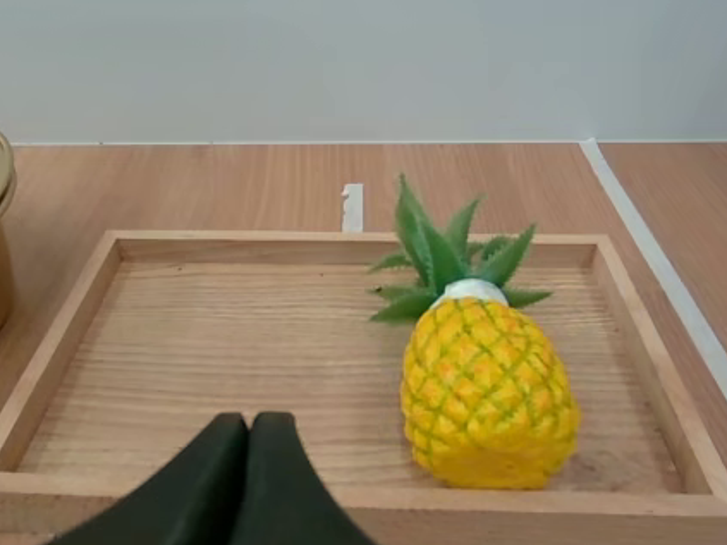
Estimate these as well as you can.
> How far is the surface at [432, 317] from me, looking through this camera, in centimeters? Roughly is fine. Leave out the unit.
24
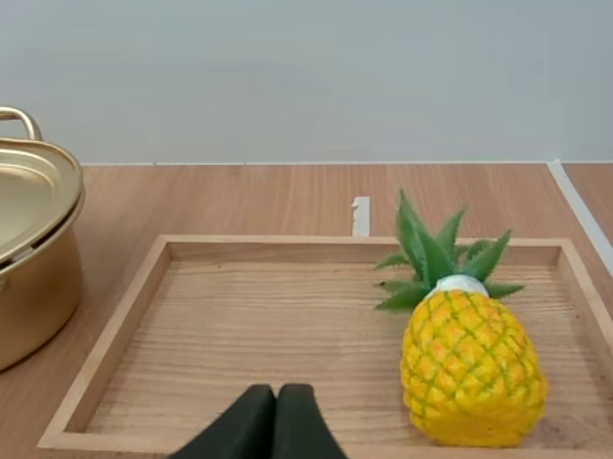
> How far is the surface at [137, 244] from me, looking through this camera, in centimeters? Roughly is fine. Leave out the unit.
39
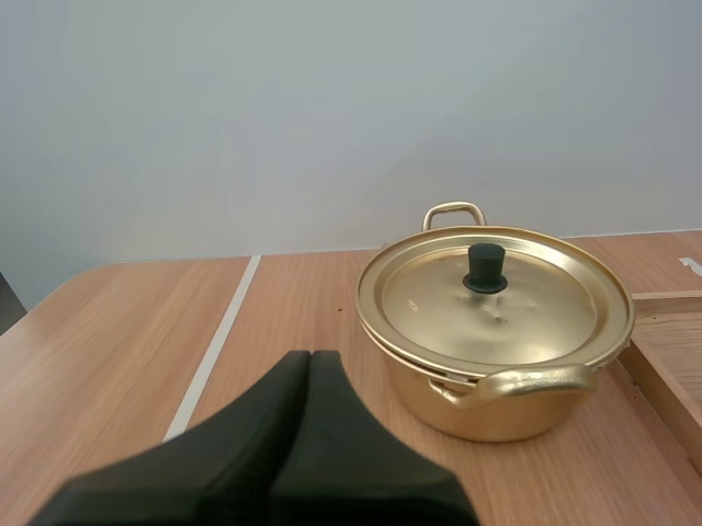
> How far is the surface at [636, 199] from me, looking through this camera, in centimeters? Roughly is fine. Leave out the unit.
45
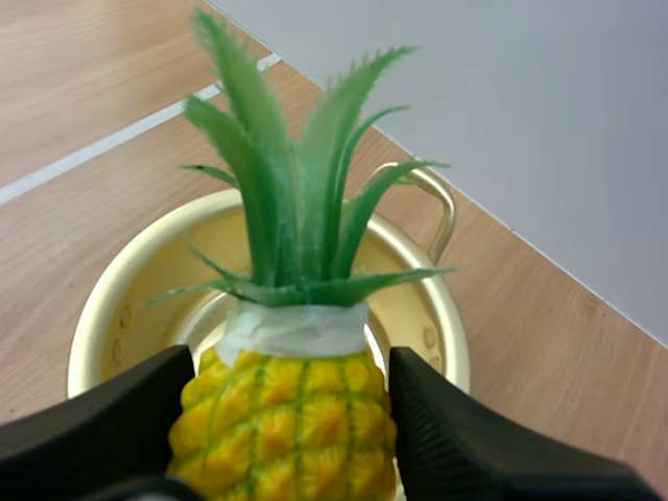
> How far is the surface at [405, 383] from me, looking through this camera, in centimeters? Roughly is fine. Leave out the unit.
10
